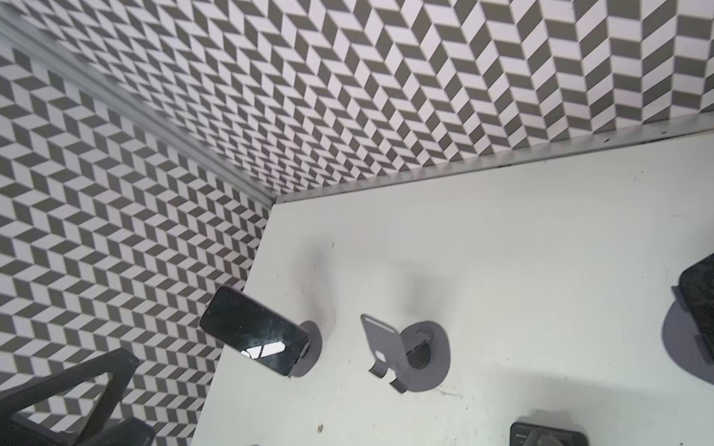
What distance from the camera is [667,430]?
0.796ft

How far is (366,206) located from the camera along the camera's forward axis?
605 millimetres

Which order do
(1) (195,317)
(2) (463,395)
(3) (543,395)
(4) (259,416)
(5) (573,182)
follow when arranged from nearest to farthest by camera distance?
1. (3) (543,395)
2. (2) (463,395)
3. (5) (573,182)
4. (4) (259,416)
5. (1) (195,317)

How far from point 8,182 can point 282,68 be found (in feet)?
1.48

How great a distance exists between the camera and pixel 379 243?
21.50 inches

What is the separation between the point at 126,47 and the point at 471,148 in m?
0.48

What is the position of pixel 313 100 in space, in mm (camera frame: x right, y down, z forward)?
(-55, -153, 508)

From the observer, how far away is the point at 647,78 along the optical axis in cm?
34.2

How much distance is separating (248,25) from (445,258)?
349mm

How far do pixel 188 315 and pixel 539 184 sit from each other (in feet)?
2.30

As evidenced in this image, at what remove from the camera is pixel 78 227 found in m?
0.62

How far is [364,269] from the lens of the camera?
1.781 ft

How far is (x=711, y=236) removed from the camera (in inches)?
11.24

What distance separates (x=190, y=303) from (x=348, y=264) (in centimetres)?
39.3

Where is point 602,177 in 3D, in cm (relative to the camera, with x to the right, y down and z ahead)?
(27.6, -4.8, 37.2)

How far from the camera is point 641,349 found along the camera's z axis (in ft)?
0.91

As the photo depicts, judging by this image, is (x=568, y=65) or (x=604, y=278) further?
(x=568, y=65)

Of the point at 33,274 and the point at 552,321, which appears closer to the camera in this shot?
the point at 552,321

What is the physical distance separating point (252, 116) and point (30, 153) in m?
0.34

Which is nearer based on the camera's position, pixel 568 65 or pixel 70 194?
pixel 568 65

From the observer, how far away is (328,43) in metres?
0.42

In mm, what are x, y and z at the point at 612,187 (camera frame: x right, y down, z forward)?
(280, -36, 360)

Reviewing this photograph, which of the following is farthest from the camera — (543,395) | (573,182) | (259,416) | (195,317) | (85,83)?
(195,317)
